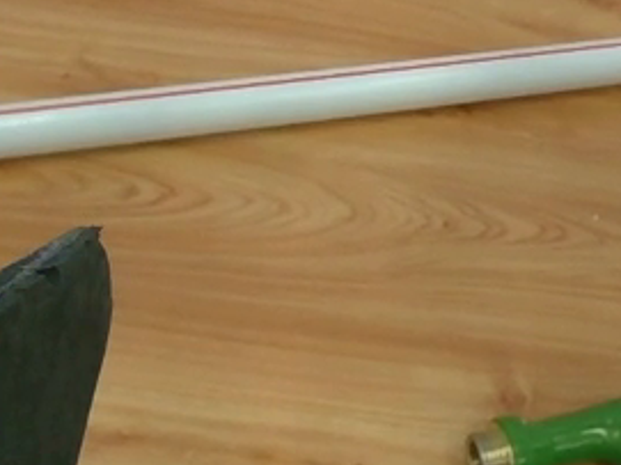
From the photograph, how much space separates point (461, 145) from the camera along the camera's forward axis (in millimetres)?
496

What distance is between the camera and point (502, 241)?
1.510 ft

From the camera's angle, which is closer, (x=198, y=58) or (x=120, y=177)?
(x=120, y=177)

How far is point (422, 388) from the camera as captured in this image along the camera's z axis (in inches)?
16.18

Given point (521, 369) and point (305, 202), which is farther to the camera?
point (305, 202)

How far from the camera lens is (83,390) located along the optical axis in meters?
0.142

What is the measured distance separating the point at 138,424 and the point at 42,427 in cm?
27.8

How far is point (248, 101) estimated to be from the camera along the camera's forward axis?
18.88 inches

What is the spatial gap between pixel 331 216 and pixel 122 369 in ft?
0.386

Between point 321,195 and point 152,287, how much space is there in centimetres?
9.0

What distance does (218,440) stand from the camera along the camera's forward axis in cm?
39.4

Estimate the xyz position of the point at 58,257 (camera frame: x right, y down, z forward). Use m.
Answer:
(-0.032, 0.003, 0.132)

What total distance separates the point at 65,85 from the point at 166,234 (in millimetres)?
111

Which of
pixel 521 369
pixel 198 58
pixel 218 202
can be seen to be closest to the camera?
pixel 521 369

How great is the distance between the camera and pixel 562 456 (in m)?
0.374

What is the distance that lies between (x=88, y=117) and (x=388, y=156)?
14.4 centimetres

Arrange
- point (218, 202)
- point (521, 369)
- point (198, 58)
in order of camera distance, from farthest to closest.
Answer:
point (198, 58) > point (218, 202) > point (521, 369)

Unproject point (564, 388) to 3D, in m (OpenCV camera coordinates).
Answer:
(0.107, 0.065, 0.413)

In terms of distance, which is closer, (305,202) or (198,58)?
(305,202)

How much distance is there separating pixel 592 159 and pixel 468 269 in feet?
0.330

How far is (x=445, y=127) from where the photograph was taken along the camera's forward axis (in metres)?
0.505

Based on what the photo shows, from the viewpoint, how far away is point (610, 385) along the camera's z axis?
1.359 ft

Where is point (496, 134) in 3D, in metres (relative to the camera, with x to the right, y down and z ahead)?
(0.096, -0.051, 0.503)
